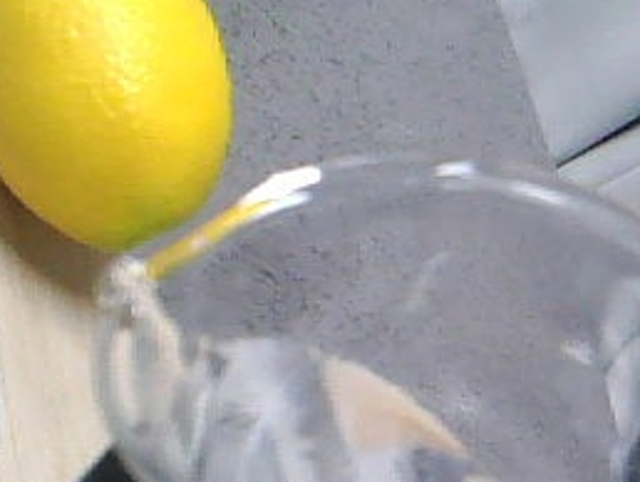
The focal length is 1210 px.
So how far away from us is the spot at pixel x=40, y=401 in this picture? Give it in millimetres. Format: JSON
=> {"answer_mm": 309}
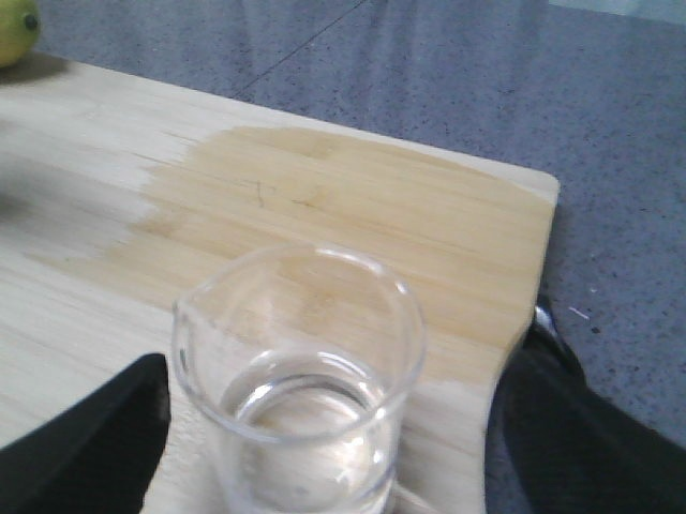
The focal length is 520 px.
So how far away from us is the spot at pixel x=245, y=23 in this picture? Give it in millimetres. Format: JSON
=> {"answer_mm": 455}
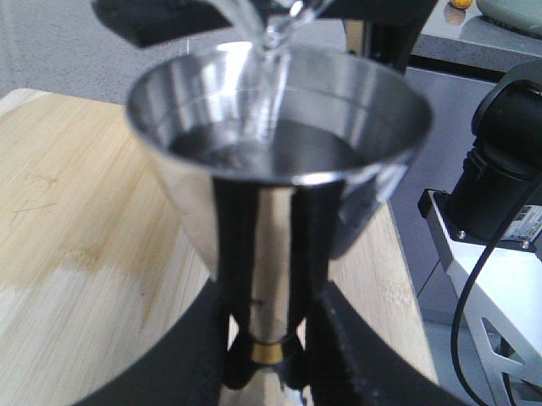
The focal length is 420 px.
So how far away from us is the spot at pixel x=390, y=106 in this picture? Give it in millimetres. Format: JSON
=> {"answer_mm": 93}
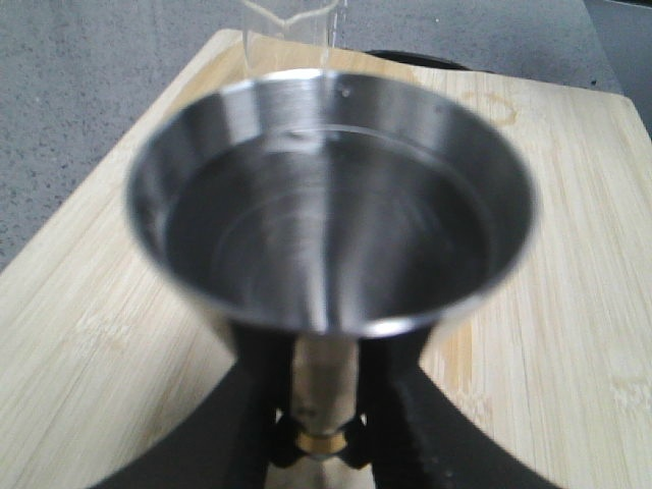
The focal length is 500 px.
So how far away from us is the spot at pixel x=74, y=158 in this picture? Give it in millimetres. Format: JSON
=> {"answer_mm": 265}
